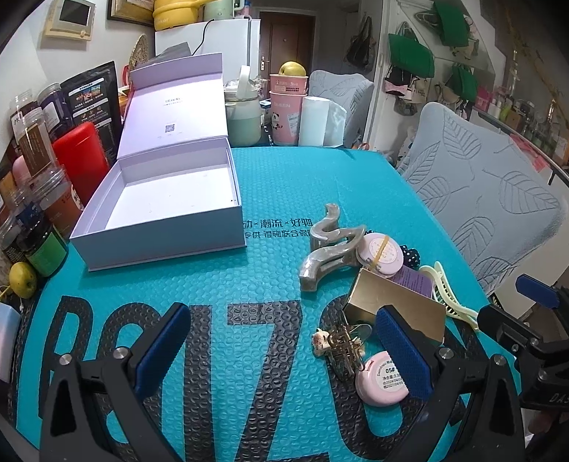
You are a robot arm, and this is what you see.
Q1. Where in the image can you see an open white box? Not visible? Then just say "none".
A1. (164, 208)

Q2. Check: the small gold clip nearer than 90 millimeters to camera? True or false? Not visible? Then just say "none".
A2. False

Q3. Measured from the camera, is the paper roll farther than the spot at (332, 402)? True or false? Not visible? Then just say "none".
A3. True

